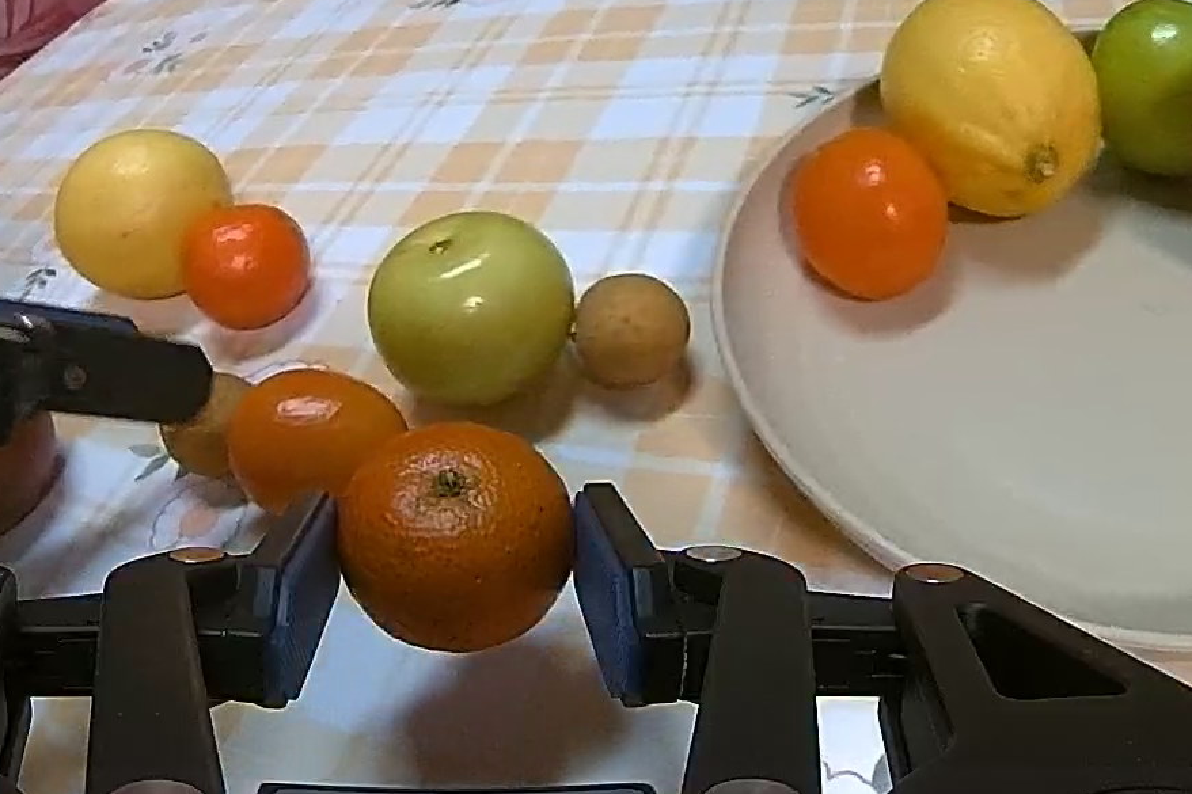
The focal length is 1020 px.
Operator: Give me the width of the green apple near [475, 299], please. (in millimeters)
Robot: 47 millimeters or so.
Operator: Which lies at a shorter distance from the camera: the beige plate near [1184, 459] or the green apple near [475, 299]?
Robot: The beige plate, it seems.
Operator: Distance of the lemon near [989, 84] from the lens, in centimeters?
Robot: About 20.4 centimeters.
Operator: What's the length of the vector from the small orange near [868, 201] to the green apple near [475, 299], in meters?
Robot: 0.090 meters
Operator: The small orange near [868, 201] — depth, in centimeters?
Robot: Maybe 21.2 centimeters.
